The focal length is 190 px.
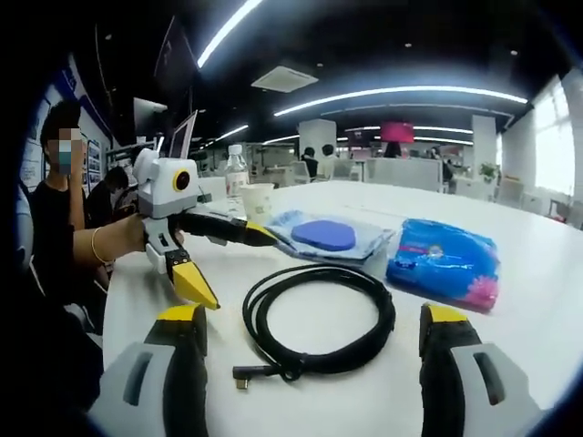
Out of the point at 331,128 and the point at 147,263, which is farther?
the point at 331,128

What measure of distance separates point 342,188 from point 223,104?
4.295 m

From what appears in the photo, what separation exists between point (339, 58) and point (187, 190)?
3.326 m

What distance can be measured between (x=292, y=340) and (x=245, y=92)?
436.6cm

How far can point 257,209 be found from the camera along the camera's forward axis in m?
0.376

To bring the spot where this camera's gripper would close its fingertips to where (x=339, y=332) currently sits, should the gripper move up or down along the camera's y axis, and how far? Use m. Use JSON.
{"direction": "down", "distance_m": 0.037}

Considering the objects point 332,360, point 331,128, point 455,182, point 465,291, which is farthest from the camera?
point 331,128

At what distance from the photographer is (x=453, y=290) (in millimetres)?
147

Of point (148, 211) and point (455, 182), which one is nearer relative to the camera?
point (148, 211)

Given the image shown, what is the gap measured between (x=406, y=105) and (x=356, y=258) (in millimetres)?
4739

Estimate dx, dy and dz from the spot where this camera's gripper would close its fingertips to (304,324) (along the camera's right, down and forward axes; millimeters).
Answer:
(-14, 34, 23)

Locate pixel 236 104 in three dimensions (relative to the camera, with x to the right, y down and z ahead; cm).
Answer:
(-170.7, -280.9, 371.2)

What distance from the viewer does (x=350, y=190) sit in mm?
866

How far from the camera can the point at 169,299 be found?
0.544 feet

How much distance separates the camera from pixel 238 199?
16.77 inches

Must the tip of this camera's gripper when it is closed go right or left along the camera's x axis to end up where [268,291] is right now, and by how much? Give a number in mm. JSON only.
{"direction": "left", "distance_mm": 52}

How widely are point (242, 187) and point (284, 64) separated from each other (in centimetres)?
319.0

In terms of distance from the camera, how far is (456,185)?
80.51 inches

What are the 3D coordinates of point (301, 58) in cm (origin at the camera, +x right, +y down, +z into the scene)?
(-9.8, -260.4, 223.1)

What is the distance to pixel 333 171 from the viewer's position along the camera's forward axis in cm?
322.9

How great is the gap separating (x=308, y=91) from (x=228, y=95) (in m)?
1.735

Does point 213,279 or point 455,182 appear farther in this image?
point 455,182

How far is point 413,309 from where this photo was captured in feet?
0.502

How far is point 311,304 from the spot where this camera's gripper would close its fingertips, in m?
0.055

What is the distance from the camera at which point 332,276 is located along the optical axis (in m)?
0.211

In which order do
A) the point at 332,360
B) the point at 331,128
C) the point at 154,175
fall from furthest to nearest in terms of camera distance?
the point at 331,128
the point at 154,175
the point at 332,360

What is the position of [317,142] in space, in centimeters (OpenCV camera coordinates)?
(23.3, -196.9, 446.0)
